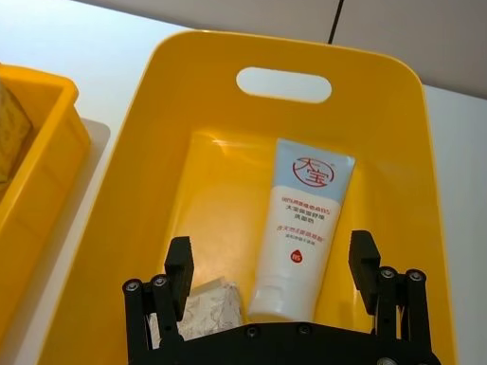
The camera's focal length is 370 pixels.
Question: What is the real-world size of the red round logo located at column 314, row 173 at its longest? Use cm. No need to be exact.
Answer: ~4 cm

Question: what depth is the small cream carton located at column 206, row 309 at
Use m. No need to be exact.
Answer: ~0.29 m

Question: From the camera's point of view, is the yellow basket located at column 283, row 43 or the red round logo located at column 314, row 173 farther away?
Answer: the red round logo

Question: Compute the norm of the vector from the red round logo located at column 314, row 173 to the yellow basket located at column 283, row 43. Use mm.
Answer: ~126 mm

